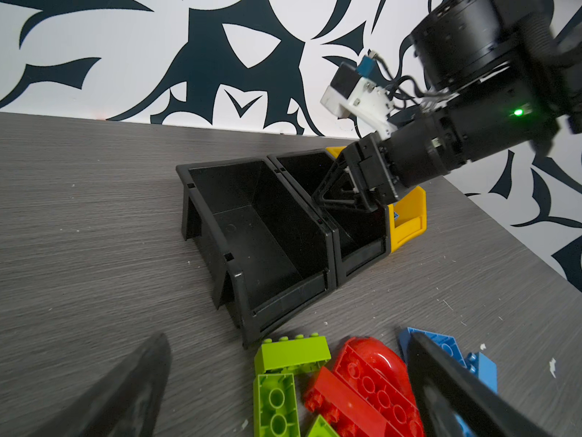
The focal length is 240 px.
What's the straight-line gap from fingertip to the black bin at (263,239)?
[A] 0.243 m
[B] 0.136 m
A

what correction lines the end effector up with the lime green lego at (299,355)? horizontal and vertical
[A] right by 0.014 m, down by 0.118 m
[B] right by 0.014 m, up by 0.118 m
A

Moving forward 0.1 m along where it's aimed, does the hand stay short of the lime green lego at (299,355)?
[A] Yes
[B] No
B

